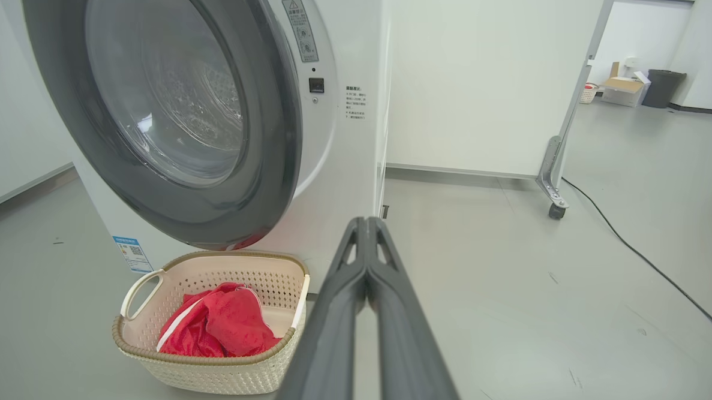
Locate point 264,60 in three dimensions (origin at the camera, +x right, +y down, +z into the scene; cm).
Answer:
(-8.7, -13.1, 27.4)

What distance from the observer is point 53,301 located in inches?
24.32

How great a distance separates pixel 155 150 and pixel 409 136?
2.521 ft

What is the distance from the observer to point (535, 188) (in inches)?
44.06

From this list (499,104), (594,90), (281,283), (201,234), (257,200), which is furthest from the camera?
(594,90)

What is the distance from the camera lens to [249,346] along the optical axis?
458mm

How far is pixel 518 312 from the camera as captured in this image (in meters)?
0.632

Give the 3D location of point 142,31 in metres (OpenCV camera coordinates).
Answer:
(-0.311, -0.246, 0.411)

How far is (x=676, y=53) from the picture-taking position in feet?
7.653

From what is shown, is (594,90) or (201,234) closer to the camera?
(201,234)

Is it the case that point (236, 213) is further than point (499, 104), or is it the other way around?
point (499, 104)

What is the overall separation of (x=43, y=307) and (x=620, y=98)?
3.649 metres

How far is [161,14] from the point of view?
392 mm

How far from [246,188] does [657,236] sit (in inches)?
46.69

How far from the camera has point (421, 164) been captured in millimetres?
1088

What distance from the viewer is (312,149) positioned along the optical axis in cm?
46.0

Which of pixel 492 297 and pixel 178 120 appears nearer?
pixel 178 120

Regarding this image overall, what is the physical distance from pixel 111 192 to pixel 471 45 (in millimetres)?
957

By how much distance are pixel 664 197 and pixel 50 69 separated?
1.771 m

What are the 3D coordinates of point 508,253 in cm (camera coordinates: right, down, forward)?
(41.3, 14.5, 79.9)

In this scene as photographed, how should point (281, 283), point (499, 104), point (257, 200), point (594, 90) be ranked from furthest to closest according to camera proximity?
point (594, 90)
point (499, 104)
point (281, 283)
point (257, 200)

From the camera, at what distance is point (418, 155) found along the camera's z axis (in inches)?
41.99

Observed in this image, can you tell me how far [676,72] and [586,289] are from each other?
9.399 feet
